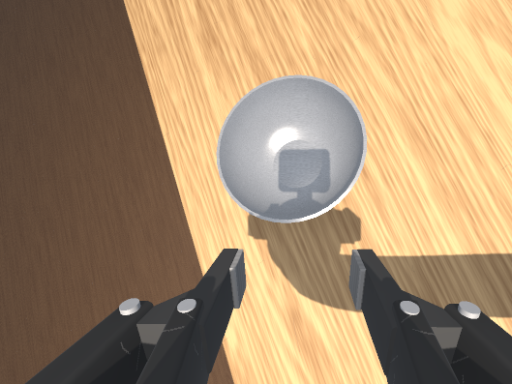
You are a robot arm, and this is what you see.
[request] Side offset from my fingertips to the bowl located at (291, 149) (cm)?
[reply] Maybe 0.7 cm left.
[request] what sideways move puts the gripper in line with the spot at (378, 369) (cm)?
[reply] Estimate: 8.1 cm right.
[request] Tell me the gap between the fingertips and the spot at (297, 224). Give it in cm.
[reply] Estimated at 17.6 cm.
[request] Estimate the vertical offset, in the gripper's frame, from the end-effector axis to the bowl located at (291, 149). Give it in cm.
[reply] About 2.3 cm up.
